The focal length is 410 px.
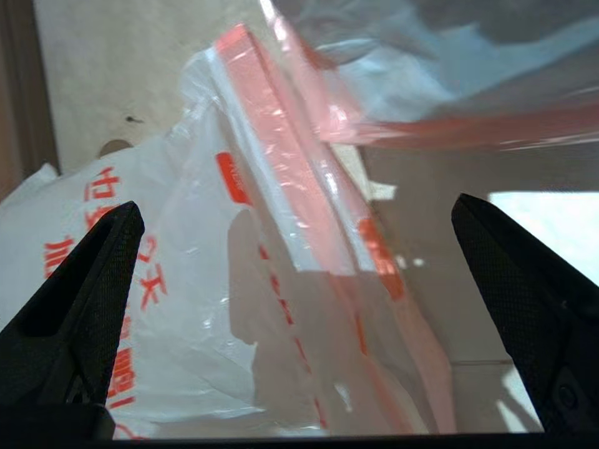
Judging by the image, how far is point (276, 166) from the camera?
255 mm

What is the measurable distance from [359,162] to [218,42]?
127mm

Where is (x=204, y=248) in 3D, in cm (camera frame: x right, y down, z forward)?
(-5.5, 1.4, 22.8)

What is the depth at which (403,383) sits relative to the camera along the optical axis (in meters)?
0.232

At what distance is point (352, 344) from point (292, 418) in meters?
0.048

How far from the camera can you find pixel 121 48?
13.87 inches

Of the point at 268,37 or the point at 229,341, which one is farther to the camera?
the point at 268,37

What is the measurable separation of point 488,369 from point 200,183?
0.702ft

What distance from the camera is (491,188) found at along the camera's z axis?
0.258 m

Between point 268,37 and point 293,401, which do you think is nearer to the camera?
point 293,401

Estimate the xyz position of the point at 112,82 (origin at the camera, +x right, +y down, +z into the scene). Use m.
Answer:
(-0.172, -0.131, 0.359)

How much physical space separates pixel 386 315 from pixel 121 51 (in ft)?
1.035

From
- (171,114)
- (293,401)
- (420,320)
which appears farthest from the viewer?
(171,114)

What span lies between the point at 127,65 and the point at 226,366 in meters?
0.281

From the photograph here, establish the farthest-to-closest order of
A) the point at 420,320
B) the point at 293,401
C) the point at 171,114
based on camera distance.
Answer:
the point at 171,114 → the point at 420,320 → the point at 293,401

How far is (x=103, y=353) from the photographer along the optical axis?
0.098 metres

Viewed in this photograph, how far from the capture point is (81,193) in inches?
9.16

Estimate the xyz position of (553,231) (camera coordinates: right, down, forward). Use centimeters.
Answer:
(14.4, 0.4, 24.8)

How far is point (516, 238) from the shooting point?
118 mm

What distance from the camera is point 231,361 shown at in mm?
213

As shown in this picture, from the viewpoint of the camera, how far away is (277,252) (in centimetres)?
22.7

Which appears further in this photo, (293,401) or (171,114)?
(171,114)

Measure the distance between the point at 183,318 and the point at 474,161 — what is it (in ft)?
0.644
